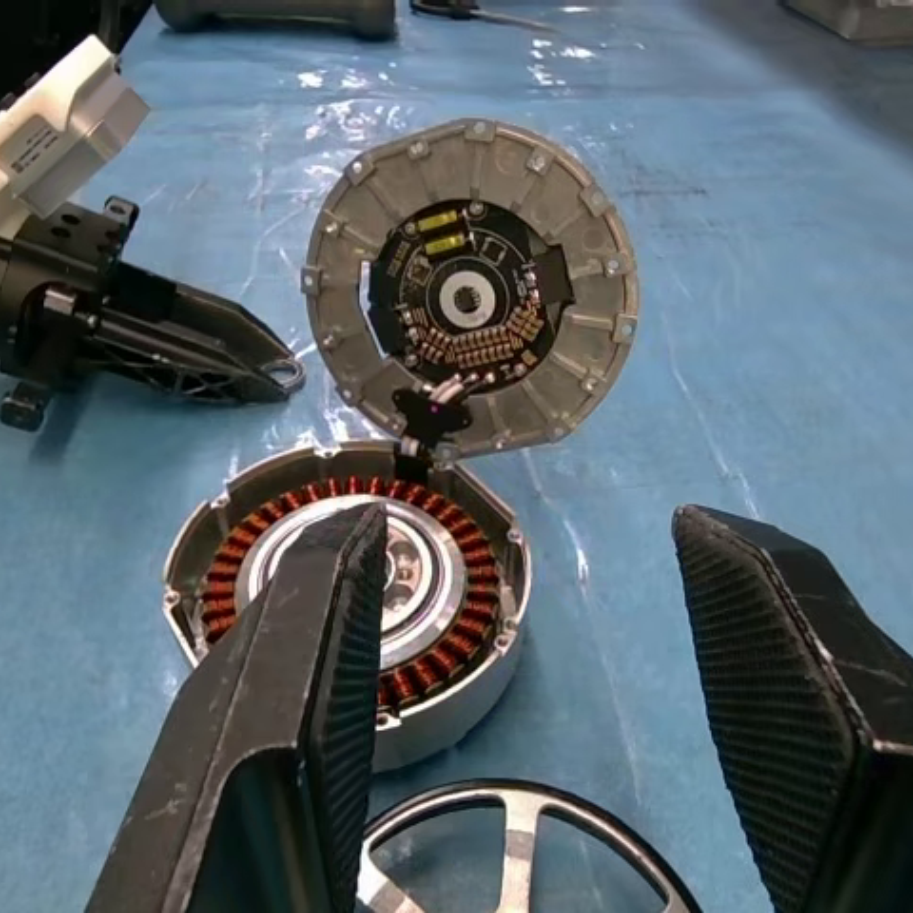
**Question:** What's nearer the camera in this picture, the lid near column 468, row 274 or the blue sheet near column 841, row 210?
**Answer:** lid

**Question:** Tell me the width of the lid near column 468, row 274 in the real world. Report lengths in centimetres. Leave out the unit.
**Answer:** 9.1

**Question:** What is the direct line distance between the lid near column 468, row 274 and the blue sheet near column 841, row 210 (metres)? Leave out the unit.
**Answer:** 0.333

